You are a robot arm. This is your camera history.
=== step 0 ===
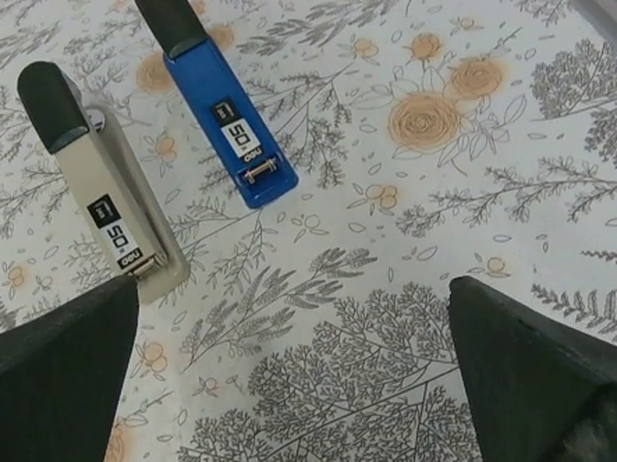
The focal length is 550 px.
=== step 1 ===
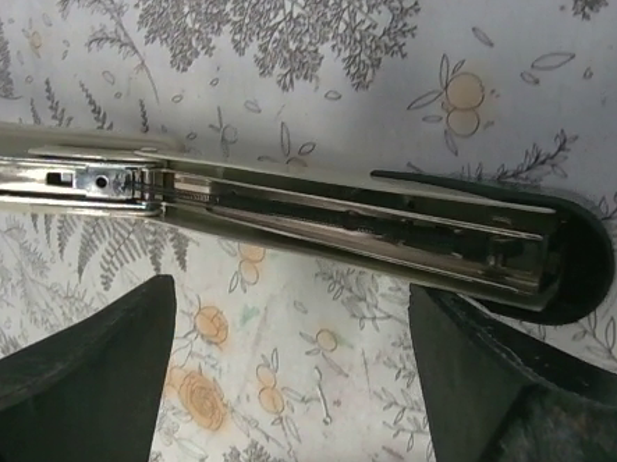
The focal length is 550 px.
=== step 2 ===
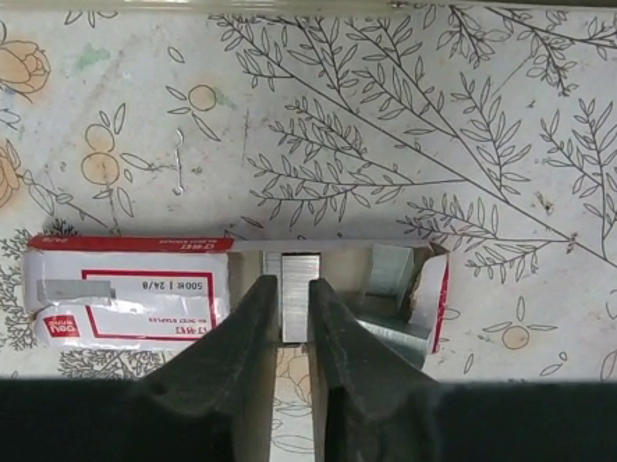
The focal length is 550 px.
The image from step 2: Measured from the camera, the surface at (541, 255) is eighteen centimetres away.
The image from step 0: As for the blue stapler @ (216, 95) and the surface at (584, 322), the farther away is the blue stapler @ (216, 95).
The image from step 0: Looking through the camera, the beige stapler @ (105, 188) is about twenty-eight centimetres away.
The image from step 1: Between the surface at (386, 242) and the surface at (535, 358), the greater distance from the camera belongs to the surface at (386, 242).
